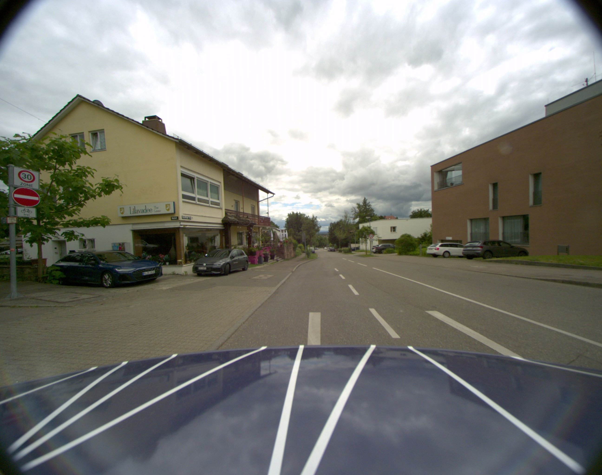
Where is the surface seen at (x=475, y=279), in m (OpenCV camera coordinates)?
(7.63, 1.74, 9.29)

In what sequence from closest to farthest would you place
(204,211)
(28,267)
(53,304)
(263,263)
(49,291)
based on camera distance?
1. (53,304)
2. (49,291)
3. (28,267)
4. (204,211)
5. (263,263)

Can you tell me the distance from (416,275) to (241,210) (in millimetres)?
16707

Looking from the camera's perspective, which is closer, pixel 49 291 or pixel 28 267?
pixel 49 291

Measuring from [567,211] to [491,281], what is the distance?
13.5m

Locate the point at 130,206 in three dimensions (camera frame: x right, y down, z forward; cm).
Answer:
(-947, -186, 1164)

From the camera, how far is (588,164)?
1393cm

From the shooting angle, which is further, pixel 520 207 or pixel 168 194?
pixel 520 207

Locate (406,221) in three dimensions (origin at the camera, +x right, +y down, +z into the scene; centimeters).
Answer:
(2442, -422, 4941)

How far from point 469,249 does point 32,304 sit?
76.8 ft

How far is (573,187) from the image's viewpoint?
14.7 meters

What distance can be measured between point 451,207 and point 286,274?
22.8 m

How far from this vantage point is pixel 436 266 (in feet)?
48.1

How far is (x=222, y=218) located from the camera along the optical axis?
15.3 m

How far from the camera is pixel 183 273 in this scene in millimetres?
11392

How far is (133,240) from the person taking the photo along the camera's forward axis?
465 inches

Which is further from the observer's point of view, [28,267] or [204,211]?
[204,211]

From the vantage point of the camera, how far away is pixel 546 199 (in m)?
16.2

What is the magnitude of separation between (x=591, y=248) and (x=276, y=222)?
67.3m

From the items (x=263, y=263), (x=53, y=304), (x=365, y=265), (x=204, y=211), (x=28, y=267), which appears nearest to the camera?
(x=53, y=304)

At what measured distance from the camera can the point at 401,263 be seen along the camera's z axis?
17941 mm

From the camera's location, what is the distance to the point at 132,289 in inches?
340

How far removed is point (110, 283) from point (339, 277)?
9.51 meters
